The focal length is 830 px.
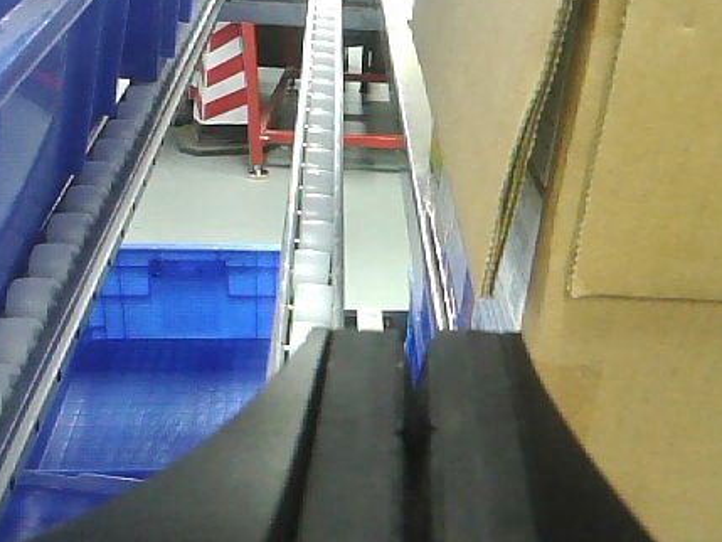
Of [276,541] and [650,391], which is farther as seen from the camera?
[650,391]

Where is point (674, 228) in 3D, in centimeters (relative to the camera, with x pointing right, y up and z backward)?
(8.2, 1.1, -21.5)

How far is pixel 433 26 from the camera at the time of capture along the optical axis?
0.42m

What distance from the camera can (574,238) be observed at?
0.22 metres

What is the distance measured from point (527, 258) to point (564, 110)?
0.06 metres

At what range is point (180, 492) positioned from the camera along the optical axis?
7.6cm

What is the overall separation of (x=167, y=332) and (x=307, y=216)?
0.68 m

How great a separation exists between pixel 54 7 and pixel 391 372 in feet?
1.05

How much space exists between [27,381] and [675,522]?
303mm

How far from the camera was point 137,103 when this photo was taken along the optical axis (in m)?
0.67

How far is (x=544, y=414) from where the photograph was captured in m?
0.09

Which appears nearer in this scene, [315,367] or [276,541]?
[276,541]

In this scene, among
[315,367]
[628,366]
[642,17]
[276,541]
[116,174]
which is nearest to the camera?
[276,541]

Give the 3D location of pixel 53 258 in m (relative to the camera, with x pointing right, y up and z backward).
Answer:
(-0.177, 0.008, -0.489)

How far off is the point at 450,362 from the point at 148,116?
1.983 feet

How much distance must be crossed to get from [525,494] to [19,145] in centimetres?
38.9

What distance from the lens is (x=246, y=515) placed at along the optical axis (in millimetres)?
73

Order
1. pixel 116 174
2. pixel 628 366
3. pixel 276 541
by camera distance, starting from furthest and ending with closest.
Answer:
pixel 116 174 → pixel 628 366 → pixel 276 541

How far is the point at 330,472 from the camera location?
3.36 inches

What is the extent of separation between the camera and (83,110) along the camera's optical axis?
1.764 feet

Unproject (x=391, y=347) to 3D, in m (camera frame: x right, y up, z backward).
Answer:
(0.004, -0.010, -0.110)

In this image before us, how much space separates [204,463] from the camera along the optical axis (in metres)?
0.08

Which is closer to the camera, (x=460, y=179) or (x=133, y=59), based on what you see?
(x=460, y=179)
